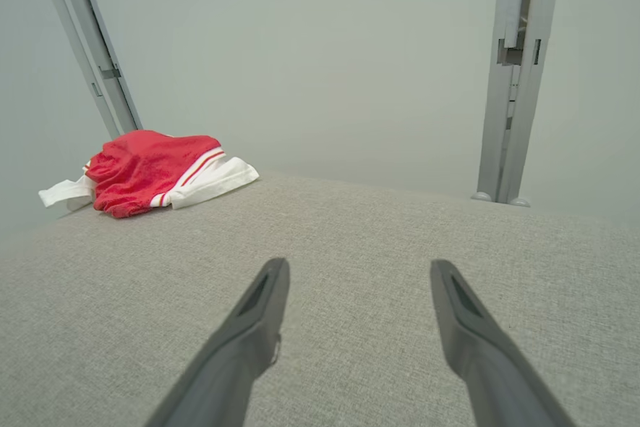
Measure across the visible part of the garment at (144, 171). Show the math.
True size ≈ 24.5 cm
Endpoints: (52, 187), (226, 157)
Size in pixels = √((226 - 52)² + (187 - 157)²) = 177 px
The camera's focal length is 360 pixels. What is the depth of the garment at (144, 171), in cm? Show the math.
Depth = focal length × true size / size in pixels = 360 × 24.5 / 177 = 49.8 cm
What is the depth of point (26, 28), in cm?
78.7
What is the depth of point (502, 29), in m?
0.54
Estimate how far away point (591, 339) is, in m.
0.22
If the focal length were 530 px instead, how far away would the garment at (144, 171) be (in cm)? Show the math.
Depth = focal length × true size / size in pixels = 530 × 24.5 / 177 = 73.4 cm
